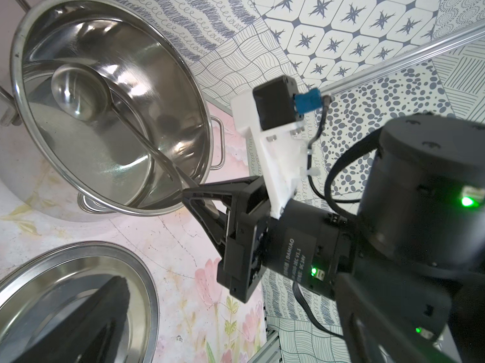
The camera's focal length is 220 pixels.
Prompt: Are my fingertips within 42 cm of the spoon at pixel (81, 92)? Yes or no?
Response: Yes.

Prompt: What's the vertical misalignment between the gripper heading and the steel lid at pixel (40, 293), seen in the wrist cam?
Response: Roughly 17.8 cm down.

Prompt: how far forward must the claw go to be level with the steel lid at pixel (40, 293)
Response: The steel lid at pixel (40, 293): 11.7 cm.

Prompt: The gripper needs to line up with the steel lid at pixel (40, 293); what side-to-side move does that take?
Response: Approximately 24.6 cm left.

